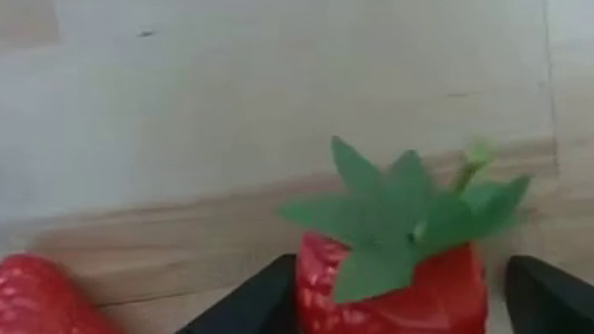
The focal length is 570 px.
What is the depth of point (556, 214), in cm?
10.6
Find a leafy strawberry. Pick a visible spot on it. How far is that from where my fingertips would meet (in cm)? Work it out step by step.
Where the fingertips would meet: pixel (424, 279), depth ≈ 10.9 cm
Leafy strawberry: pixel (392, 291), depth ≈ 9.0 cm
Forward = object depth − fingertip depth = 9.0 − 10.9 = -1.9 cm
Right of the fingertips ≈ -0.7 cm
Down from the fingertips ≈ -0.1 cm
Total distance = √(forward² + right² + down²) = √((-1.9)² + (-0.7)² + (-0.1)²) = 2.0 cm
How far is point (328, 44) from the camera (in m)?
0.097
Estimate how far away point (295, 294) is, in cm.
9.3
